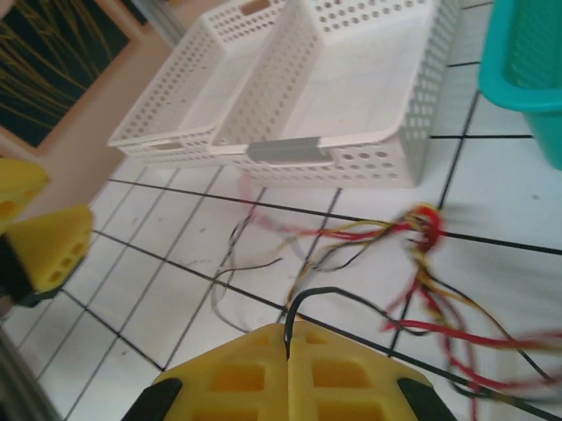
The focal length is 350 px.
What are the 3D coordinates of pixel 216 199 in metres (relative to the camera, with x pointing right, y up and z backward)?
(-0.084, 0.019, -0.451)

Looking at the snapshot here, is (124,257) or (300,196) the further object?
(124,257)

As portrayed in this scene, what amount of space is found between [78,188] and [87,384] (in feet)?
1.449

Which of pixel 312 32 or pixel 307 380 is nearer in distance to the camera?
pixel 307 380

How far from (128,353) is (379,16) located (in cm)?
51.2

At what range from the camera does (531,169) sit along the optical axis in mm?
263

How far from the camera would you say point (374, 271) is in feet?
0.933

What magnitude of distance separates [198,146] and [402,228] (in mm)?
286

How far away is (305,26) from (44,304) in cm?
57.2

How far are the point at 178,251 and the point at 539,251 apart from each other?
0.363 meters

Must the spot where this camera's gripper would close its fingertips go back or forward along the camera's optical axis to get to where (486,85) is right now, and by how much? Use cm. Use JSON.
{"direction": "forward", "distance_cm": 10.2}

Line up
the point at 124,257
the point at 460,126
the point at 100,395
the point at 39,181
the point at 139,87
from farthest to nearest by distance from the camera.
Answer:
the point at 139,87, the point at 124,257, the point at 100,395, the point at 460,126, the point at 39,181

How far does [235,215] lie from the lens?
414 mm

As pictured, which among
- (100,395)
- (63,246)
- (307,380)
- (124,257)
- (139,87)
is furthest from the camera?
(139,87)

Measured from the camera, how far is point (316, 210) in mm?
352

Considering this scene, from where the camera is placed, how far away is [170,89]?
620 mm

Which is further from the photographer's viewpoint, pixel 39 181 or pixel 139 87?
pixel 139 87

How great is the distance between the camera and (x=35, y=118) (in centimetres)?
63.4

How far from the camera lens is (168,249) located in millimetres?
447

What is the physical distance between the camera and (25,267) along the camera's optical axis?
0.232 m

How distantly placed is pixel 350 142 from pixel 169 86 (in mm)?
472

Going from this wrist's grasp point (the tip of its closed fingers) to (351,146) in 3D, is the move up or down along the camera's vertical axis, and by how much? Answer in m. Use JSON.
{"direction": "up", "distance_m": 0.089}

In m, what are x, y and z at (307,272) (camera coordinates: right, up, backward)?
(0.025, -0.053, -0.317)

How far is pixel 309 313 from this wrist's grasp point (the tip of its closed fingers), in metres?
0.208

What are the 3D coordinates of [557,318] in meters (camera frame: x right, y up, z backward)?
(0.167, -0.063, -0.207)

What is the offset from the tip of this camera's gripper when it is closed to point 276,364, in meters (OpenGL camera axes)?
(-0.003, 0.005, 0.024)

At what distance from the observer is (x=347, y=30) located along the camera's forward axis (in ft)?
1.584
